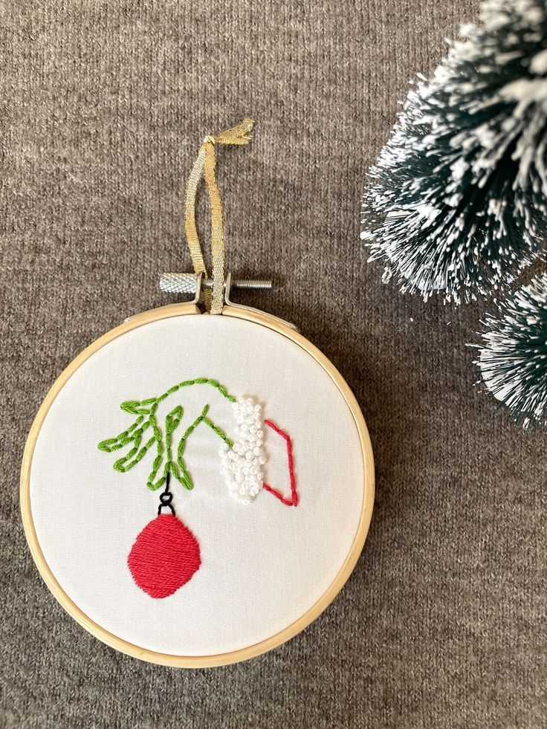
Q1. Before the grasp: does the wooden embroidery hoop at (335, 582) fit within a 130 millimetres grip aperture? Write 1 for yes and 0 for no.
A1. 1

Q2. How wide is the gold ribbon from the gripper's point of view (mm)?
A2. 12

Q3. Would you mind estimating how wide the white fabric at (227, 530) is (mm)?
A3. 97

